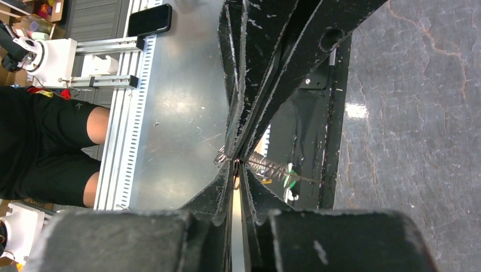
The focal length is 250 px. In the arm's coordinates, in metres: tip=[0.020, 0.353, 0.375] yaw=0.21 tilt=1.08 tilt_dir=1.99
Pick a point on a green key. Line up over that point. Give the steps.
Green key: pixel (291, 177)
Spot straight below the gripper: (304, 171)
Offset right in the image ≈ -0.026 m
Offset up in the image ≈ -0.012 m
Image right, in the arm's axes = (cos(yaw), sin(yaw)) = (cos(0.21), sin(0.21)) = (0.978, 0.208)
Image up, in the arm's axes = (-sin(yaw), cos(yaw)) = (-0.208, 0.978)
Move = offset right * image right + offset up * image up = -0.026 * (0.978, 0.208) + (-0.012) * (-0.208, 0.978) = (-0.023, -0.017) m
Target = tip + move = (0.020, 0.353) + (-0.023, -0.017) = (-0.003, 0.336) m
Distance to move = sqrt((-0.023)^2 + (-0.017)^2) = 0.029 m
Lined up before the move (within 0.02 m)? 0.029 >= 0.02, so no
